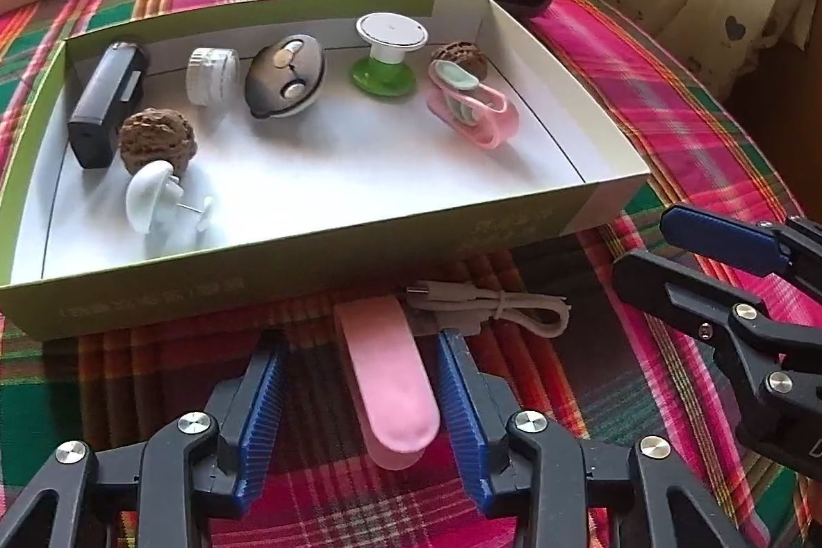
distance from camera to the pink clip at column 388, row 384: 10.3 centimetres.
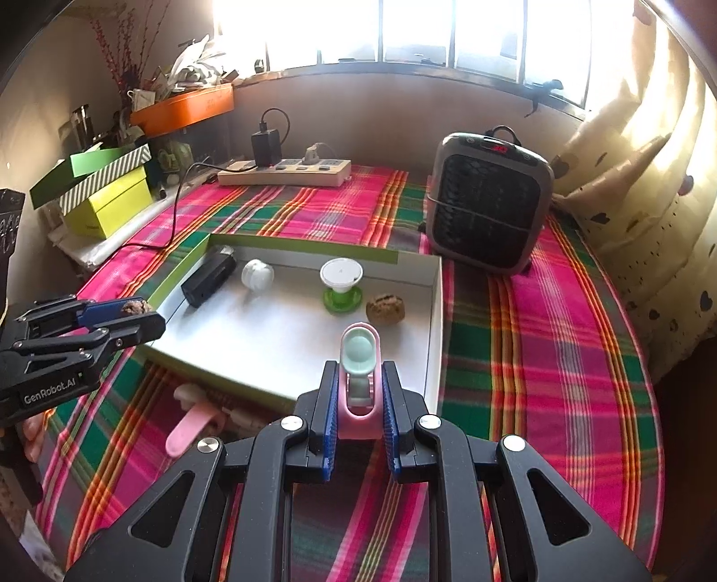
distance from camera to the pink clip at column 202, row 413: 14.6 centimetres.
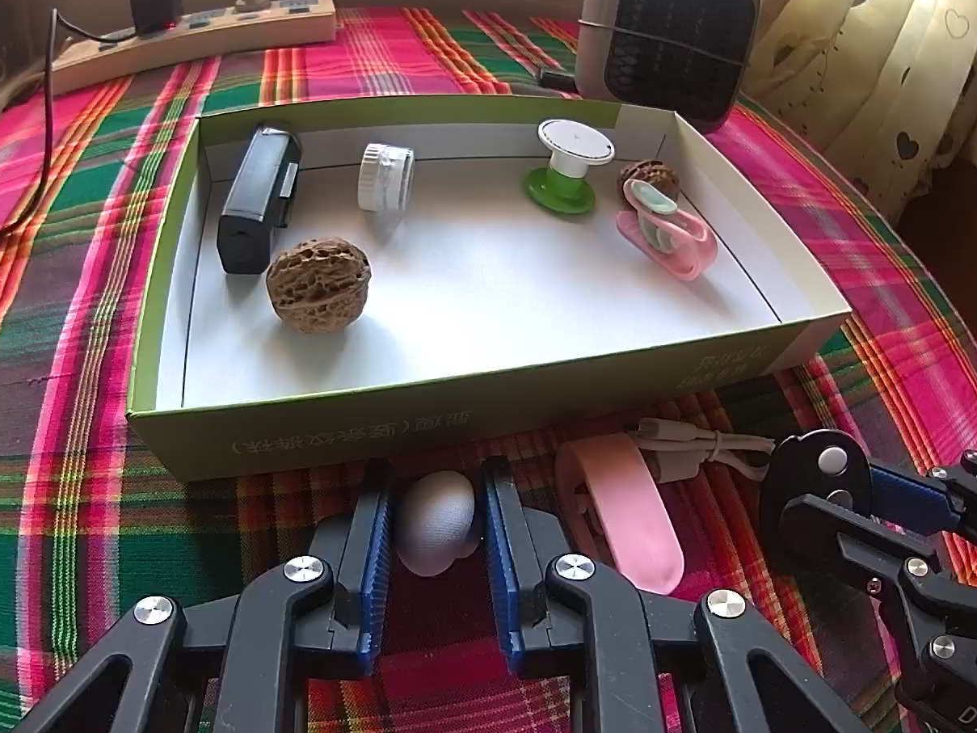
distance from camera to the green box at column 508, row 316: 16.9 centimetres.
